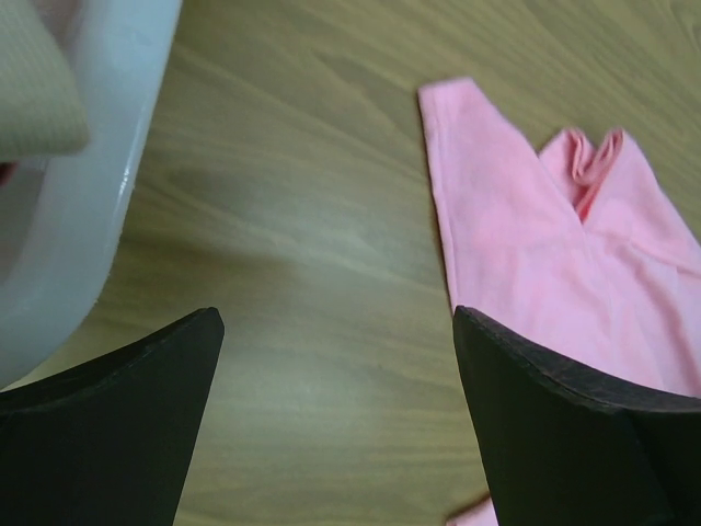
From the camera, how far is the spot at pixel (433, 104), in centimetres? Depth: 22.8 centimetres.
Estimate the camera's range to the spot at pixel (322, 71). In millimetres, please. Roughly 202 millimetres.
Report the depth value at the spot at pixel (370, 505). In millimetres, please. Somewhere near 253 millimetres.
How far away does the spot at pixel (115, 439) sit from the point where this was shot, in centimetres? 8.6 centimetres or so.
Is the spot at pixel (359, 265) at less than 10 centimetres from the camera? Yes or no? no
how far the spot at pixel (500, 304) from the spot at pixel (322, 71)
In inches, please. Around 7.0 inches.
